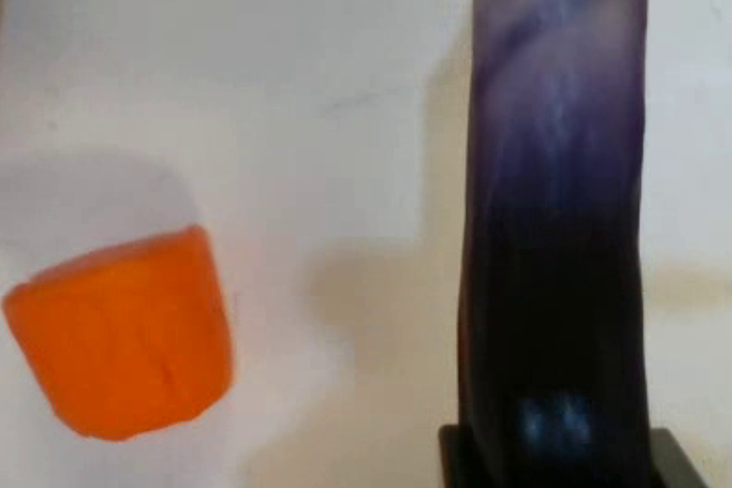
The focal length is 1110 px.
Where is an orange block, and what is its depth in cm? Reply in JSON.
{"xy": [122, 337], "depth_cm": 29.9}
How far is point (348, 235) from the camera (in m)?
0.337
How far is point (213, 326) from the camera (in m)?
0.322
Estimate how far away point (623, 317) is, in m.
0.157
